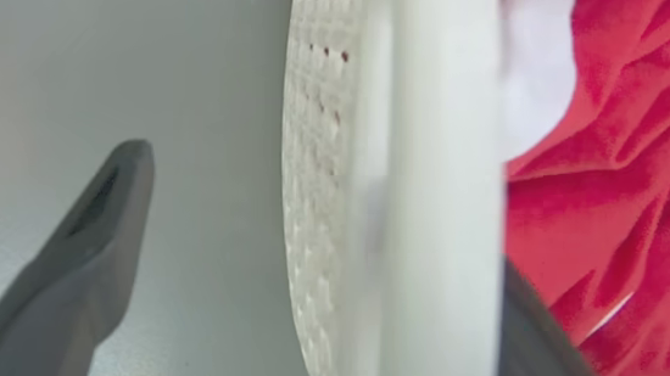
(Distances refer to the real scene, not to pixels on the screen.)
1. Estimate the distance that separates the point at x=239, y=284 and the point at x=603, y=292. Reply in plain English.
Straight-line distance, the point at x=239, y=284 to the point at x=603, y=292: 126mm.
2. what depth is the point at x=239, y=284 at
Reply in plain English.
In this image, the depth of the point at x=239, y=284 is roughly 237mm.
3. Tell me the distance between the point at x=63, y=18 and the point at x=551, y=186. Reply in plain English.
The point at x=551, y=186 lies at a distance from the point at x=63, y=18 of about 155mm.
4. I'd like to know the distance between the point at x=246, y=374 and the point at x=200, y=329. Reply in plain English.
The Euclidean distance from the point at x=246, y=374 to the point at x=200, y=329 measures 31mm.
